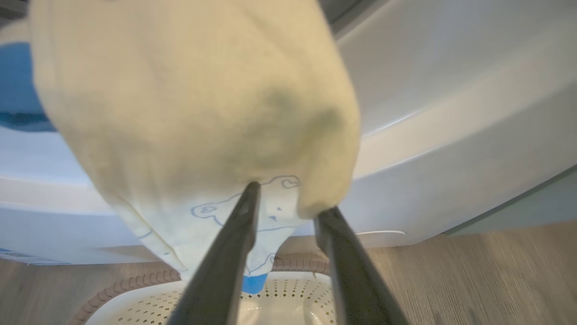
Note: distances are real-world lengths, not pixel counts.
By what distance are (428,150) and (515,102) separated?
0.04 metres

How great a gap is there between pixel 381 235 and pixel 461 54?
24.6 centimetres

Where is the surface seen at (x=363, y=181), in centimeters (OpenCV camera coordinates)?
(4.7, 1.5, 13.6)

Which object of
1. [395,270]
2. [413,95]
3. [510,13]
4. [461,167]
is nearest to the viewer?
[510,13]

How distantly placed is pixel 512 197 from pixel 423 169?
14.2 centimetres

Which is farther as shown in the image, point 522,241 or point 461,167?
point 522,241

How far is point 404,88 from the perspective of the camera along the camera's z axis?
91mm

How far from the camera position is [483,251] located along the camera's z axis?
36.0cm

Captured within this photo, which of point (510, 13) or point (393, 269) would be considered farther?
point (393, 269)

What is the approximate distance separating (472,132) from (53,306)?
1.827 ft

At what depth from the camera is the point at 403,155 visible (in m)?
0.11

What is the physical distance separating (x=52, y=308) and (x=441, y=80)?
21.68 inches

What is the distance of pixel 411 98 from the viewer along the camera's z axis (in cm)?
9.3

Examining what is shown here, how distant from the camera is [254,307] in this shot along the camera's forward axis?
0.973 feet

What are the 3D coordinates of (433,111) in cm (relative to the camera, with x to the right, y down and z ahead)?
(6.3, -2.0, 9.4)

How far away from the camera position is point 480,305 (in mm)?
315

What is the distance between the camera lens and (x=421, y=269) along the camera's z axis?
0.34 meters

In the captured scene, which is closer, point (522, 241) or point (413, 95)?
point (413, 95)

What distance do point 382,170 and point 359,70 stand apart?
0.208 ft

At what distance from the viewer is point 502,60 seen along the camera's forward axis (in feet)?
0.25

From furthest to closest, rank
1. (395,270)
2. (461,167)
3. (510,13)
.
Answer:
(395,270) > (461,167) > (510,13)

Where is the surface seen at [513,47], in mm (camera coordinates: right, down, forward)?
(80, -39, 72)

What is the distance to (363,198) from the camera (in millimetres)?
162
